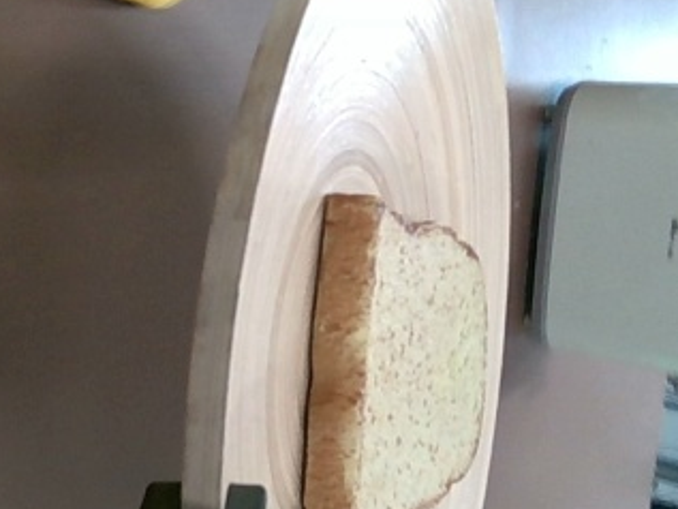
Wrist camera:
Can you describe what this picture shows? A slice of bread with a brown crust lies on a long wooden board or tray, with a grey rounded object to the right and a bit of something yellow at the top left.
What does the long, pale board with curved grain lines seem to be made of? Wood
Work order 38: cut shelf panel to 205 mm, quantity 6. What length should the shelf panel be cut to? The shelf panel should be cut to 205 mm.
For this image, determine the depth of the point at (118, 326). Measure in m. That's 0.349 metres.
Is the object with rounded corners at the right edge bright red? No, it's grey.
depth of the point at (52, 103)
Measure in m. Estimated at 0.305 metres.
